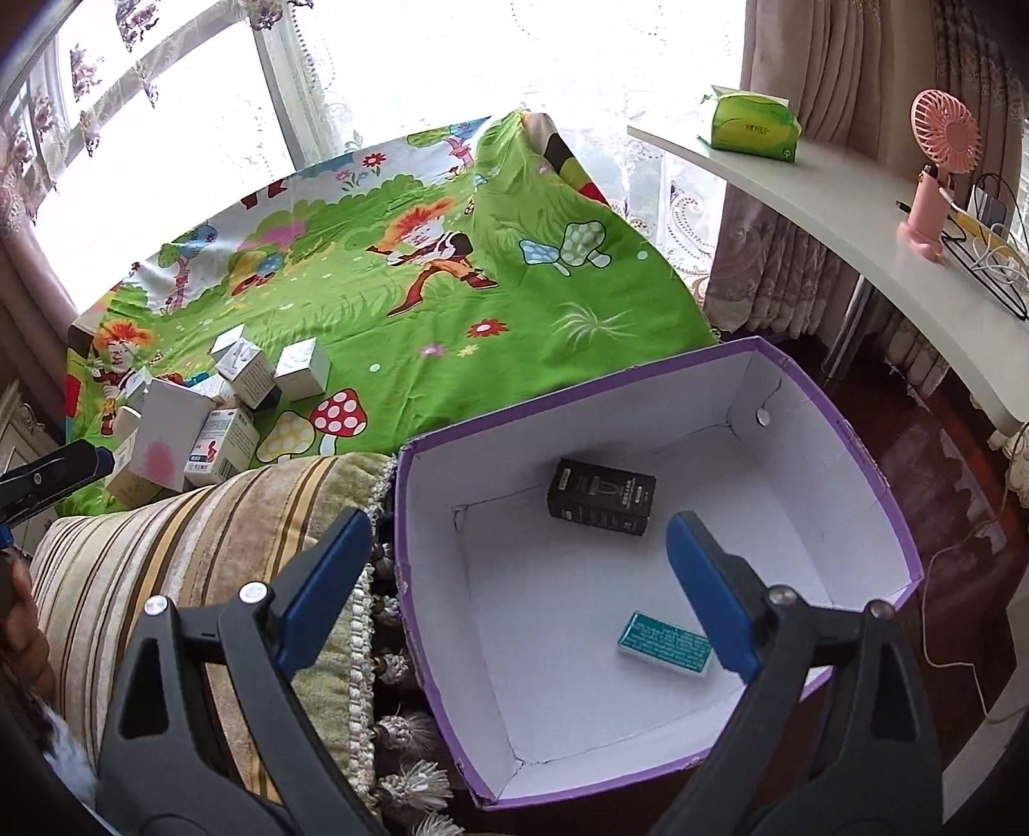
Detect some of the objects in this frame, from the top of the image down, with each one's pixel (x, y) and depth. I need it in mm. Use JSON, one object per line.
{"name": "green tissue pack", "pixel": [752, 123], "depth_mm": 357}
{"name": "small white box", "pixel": [224, 343], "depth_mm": 363}
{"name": "small white box", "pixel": [246, 367], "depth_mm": 275}
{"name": "small white box", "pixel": [302, 372], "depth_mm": 303}
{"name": "small white box", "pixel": [215, 386], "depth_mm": 300}
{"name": "small white box", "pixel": [225, 447], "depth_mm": 253}
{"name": "black box", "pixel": [613, 499], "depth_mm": 295}
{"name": "white purple cardboard box", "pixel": [516, 614], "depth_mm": 276}
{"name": "teal box", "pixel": [651, 639], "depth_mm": 233}

